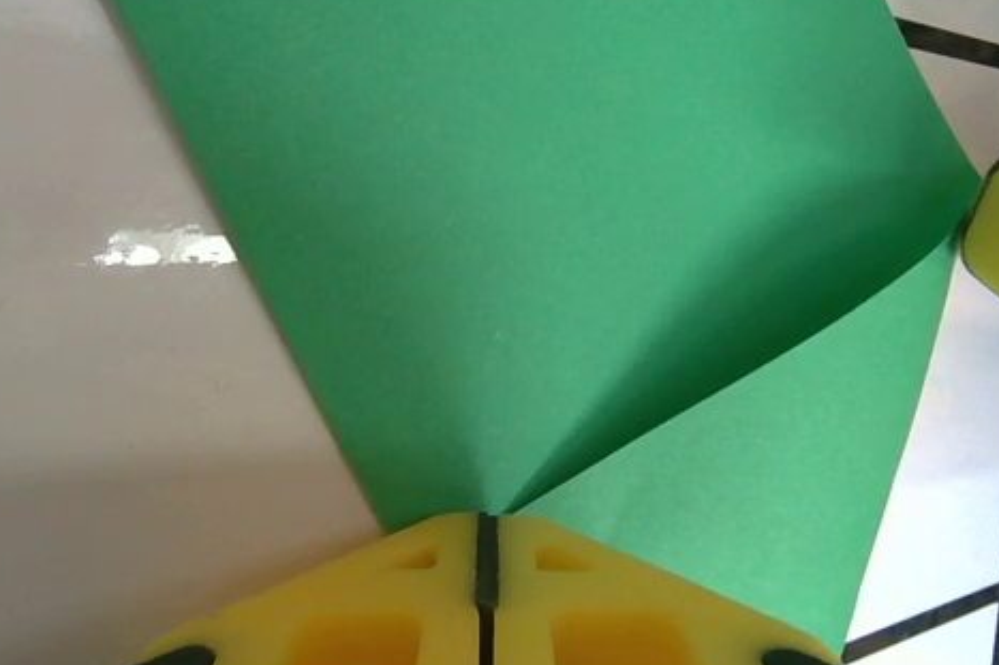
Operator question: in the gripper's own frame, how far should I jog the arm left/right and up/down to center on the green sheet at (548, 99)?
0.7 cm right; 4.6 cm up
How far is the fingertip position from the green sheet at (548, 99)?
5.1 cm
